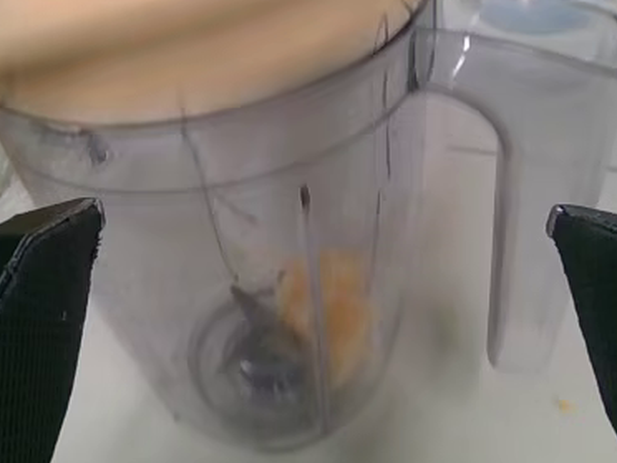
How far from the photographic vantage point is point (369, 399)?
273 millimetres

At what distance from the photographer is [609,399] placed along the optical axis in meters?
0.09

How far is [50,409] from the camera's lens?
7.6 centimetres

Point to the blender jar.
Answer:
(374,238)

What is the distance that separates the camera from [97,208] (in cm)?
9.7

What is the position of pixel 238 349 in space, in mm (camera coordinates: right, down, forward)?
(-24, 40, 226)

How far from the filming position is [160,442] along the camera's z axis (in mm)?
267

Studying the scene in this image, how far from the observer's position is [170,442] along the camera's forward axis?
0.27 meters

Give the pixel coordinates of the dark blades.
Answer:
(251, 344)

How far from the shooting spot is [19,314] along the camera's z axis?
6.8cm

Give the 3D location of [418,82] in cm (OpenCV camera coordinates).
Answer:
(2.6, -3.6, 15.7)

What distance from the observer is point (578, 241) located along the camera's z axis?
0.10 meters
